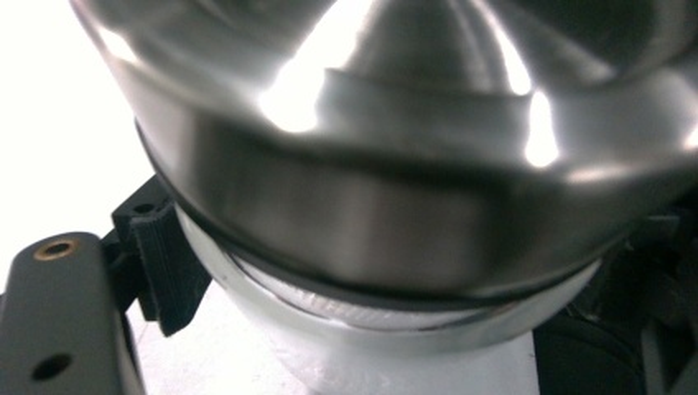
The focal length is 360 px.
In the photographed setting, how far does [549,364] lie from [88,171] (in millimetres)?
300

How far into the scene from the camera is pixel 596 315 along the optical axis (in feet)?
0.258

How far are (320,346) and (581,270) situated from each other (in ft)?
0.194

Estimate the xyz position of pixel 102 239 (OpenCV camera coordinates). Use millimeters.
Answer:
(-53, 9, 76)

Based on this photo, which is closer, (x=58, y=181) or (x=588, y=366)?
(x=588, y=366)

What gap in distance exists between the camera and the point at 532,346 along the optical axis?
0.614 ft

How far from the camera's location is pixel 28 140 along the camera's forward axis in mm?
248

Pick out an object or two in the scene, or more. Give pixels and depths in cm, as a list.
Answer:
- white container (387,346): 7.3 cm

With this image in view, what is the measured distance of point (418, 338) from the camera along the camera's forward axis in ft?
0.235

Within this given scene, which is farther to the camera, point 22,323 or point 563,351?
point 563,351

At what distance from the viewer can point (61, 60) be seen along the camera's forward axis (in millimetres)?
303

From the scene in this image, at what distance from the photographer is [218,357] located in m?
0.175

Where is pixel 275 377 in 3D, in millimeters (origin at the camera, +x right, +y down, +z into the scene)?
(-35, 88, 171)

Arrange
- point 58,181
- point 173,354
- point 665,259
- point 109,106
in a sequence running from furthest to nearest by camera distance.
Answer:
point 109,106, point 58,181, point 173,354, point 665,259

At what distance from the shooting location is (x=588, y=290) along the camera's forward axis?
7.8 cm

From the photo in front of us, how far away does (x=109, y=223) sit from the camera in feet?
0.704

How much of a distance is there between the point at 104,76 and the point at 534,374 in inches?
14.55

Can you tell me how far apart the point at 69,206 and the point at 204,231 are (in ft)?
0.647
